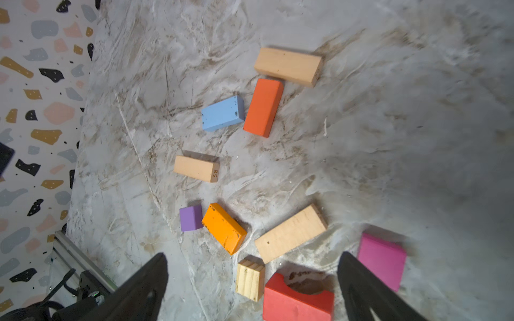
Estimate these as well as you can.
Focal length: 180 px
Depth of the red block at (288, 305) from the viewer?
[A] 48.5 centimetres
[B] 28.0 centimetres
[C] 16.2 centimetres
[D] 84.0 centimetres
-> [C]
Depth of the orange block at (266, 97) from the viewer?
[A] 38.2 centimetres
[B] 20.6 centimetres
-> [B]
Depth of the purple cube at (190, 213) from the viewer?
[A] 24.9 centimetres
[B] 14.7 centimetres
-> [A]
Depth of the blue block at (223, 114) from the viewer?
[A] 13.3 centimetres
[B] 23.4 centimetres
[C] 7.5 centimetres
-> [B]
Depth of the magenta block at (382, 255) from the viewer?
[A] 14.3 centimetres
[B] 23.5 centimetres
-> [A]
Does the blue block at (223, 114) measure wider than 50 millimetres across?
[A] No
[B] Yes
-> [A]
